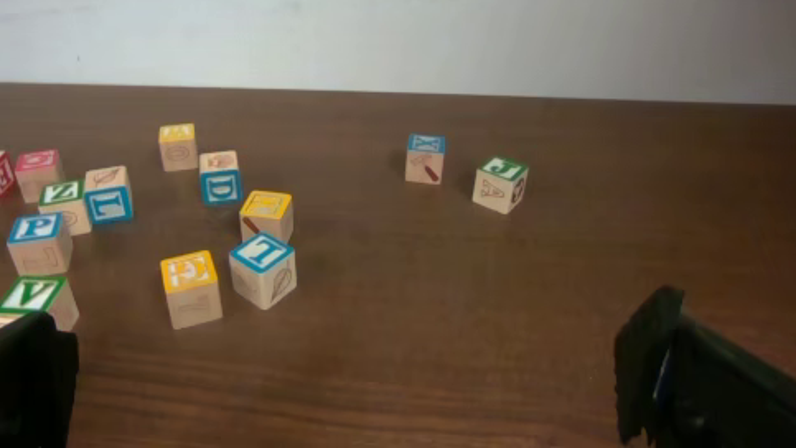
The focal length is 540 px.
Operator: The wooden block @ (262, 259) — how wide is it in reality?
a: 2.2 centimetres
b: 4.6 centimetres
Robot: b
